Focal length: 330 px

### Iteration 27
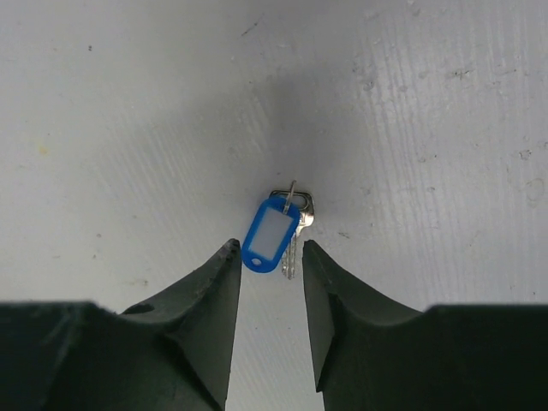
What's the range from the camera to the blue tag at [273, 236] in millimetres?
181 millimetres

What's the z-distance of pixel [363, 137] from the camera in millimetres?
156 millimetres


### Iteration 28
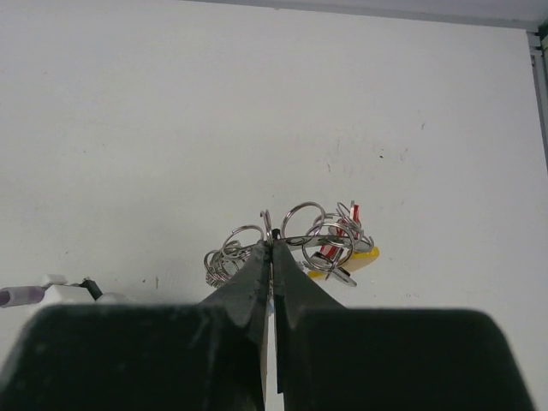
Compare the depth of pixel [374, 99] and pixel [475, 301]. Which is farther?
pixel [374, 99]

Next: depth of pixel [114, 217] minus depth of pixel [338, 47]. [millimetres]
-86 millimetres

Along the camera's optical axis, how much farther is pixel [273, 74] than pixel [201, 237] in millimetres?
84 millimetres

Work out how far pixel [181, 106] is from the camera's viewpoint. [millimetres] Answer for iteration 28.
492 millimetres

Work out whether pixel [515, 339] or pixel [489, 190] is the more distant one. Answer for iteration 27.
pixel [489, 190]

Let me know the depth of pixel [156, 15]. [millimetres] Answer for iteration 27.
150 millimetres

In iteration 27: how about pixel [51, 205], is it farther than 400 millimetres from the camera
no

